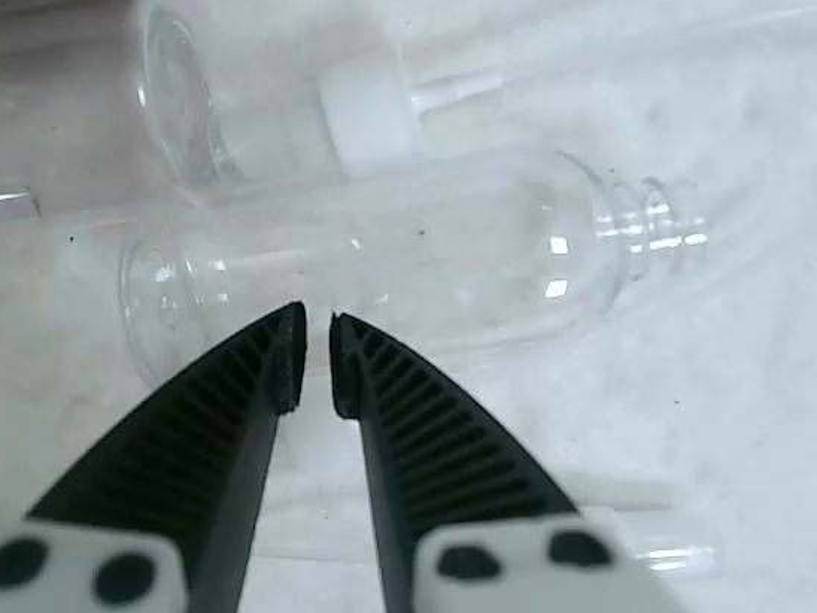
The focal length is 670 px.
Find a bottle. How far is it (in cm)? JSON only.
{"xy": [486, 251], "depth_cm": 15.5}
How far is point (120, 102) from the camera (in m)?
0.144
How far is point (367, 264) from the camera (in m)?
0.157
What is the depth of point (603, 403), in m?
0.171
